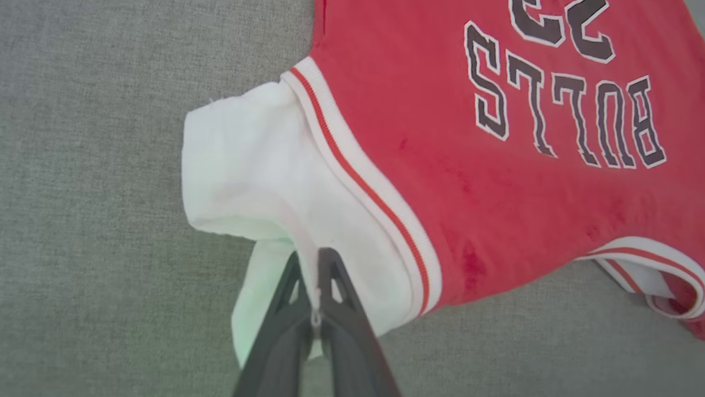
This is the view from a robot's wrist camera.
[request] Measure the spot at (600,384) to the spot at (363,61), straight line. In inches, please. Answer in JSON.
[reply] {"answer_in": 9}
[request] What's the distance to the spot at (566,137) from the camera position in inches? Answer in JSON.
[reply] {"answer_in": 8}
[request] If you measured straight from the spot at (154,242) to the spot at (566,137) with a ruler, what would you get in inches? Answer in JSON.
[reply] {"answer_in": 9}
[request] Which one's nearer, the spot at (490,51) or the spot at (154,242)? Answer in JSON.
[reply] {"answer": "spot at (154,242)"}
[request] What's the distance between the spot at (490,51) and the spot at (3,185) in inches? Answer in JSON.
[reply] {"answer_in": 10}
